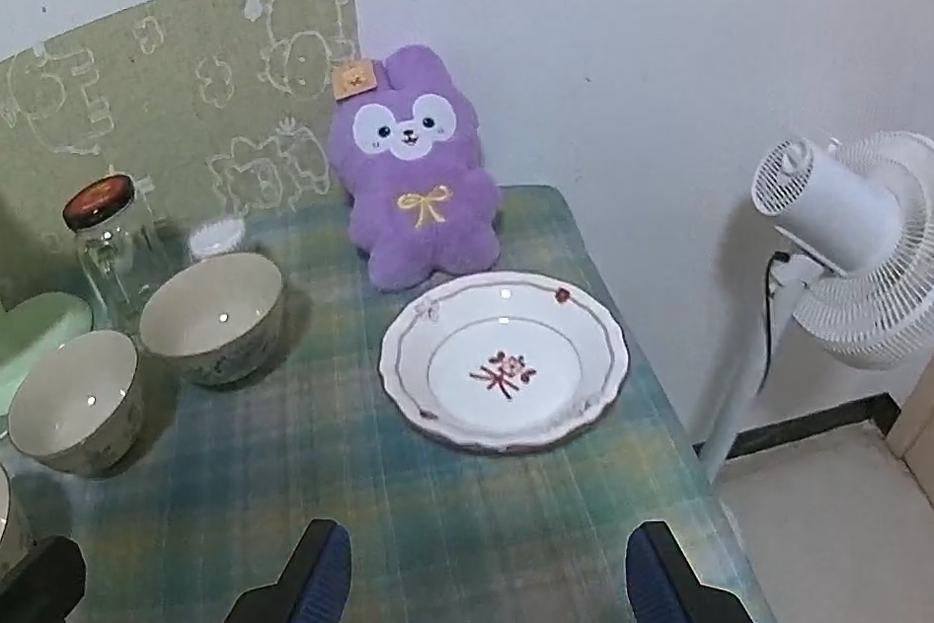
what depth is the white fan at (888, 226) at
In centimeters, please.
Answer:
54 cm
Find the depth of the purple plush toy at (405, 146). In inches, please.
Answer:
19 in
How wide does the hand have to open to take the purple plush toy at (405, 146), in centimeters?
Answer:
12 cm
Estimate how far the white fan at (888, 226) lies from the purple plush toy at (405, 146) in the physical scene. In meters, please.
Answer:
0.50 m
